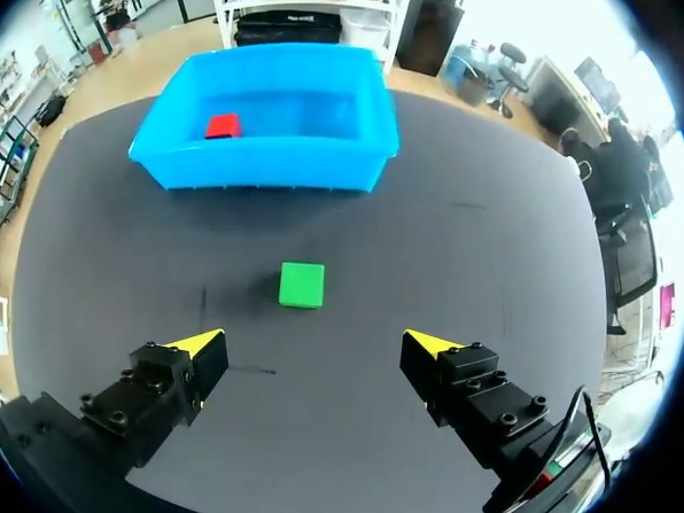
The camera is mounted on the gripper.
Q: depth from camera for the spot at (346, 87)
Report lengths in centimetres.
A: 25.2 cm.
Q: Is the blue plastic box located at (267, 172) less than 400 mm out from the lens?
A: Yes.
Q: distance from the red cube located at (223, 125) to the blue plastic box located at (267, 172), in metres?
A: 0.080 m or so.
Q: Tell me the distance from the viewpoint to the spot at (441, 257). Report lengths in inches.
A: Roughly 8.7 in.
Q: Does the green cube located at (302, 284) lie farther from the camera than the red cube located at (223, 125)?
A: No.
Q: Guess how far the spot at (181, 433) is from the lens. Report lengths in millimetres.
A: I'd estimate 144 mm.
